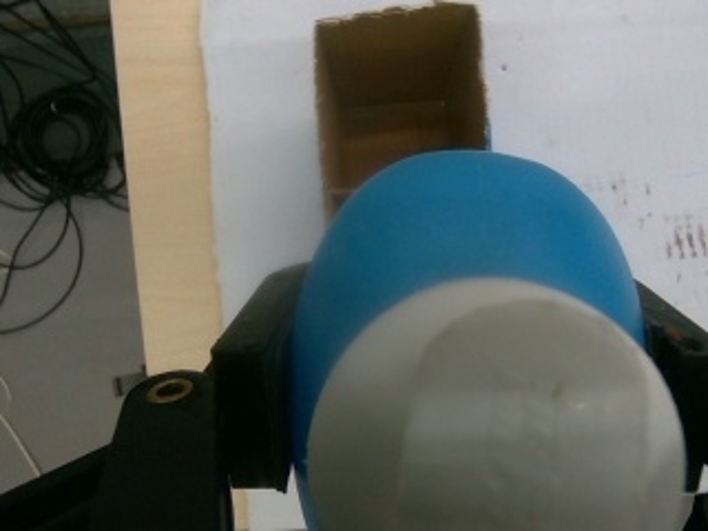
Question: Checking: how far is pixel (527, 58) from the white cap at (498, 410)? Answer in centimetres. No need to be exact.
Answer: 46 centimetres

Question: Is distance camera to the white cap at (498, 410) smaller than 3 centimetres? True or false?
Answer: false

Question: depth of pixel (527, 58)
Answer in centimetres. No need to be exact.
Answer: 43 centimetres

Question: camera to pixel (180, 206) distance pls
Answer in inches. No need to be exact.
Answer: 19 inches

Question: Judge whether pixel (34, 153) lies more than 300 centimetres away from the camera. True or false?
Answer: false

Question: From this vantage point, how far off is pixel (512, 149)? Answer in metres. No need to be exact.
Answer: 0.43 metres

